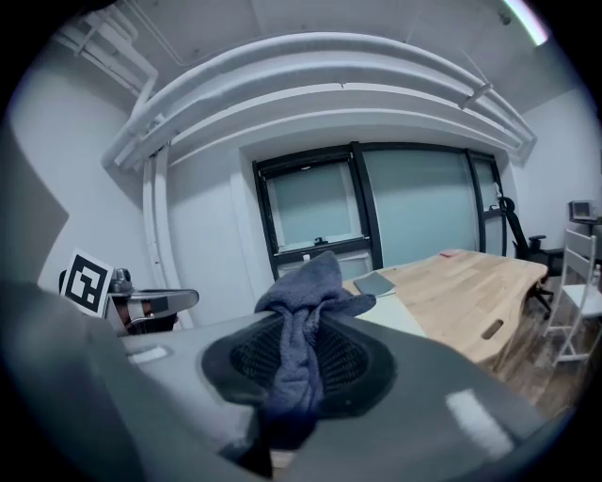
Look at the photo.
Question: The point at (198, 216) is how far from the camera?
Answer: 977 millimetres

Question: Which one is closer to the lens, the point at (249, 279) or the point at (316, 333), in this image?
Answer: the point at (316, 333)

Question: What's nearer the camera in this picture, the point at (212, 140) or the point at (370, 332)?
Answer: the point at (370, 332)

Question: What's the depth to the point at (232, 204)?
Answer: 946 millimetres

